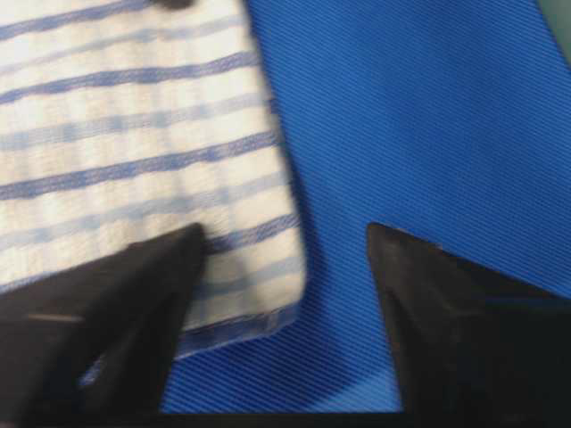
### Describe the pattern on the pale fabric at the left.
Blue stripes on off-white

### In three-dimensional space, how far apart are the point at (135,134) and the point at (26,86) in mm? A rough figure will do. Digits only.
32

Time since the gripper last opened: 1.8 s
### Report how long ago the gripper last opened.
The gripper last opened 1.8 seconds ago.

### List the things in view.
A striped cloth, a blue fabric surface, two dark gripper fingers, and a green area in the upper right corner are in view.

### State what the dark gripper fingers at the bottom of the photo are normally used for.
They are normally used for grasping and holding objects.

